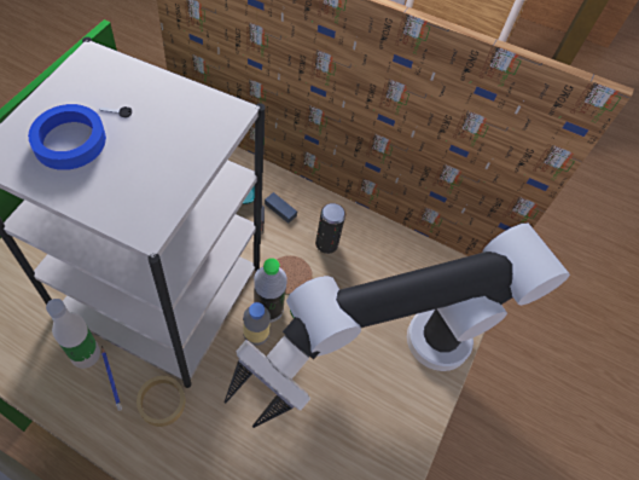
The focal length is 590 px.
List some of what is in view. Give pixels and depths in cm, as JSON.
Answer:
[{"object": "bottle", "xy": [271, 288], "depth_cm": 114.0}]

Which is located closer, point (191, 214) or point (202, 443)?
point (191, 214)

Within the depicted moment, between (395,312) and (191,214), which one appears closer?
(191,214)

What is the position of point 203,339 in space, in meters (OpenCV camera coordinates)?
(-0.239, 0.204, 1.212)

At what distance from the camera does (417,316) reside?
1.269 meters

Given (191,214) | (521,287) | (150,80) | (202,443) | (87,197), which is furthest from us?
(202,443)

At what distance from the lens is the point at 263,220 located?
137.6cm

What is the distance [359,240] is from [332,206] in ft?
0.508

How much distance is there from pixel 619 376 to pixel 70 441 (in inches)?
76.88

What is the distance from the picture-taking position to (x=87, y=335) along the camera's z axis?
1090 millimetres

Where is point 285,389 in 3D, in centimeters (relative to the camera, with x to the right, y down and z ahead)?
(-6.0, 26.3, 105.6)

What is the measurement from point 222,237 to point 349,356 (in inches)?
14.20

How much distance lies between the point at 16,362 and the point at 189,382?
36.0 centimetres

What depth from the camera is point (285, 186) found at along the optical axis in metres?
1.451

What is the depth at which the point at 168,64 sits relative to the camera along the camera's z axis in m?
1.618

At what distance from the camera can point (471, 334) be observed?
1107 mm

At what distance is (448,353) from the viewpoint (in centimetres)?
123.4

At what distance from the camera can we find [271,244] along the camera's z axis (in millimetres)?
1362
